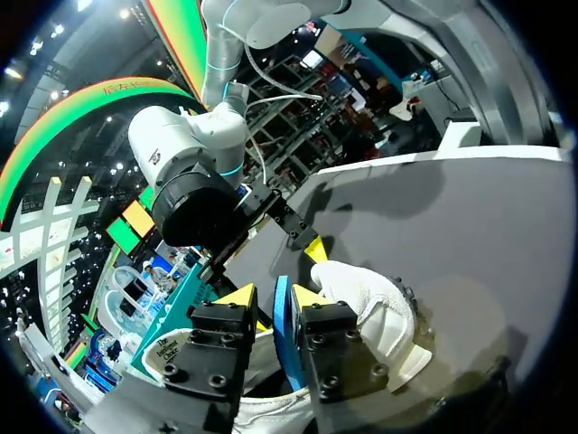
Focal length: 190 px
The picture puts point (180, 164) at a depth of 196 mm.
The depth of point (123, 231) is 4586 mm.
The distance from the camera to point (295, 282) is 352 mm.
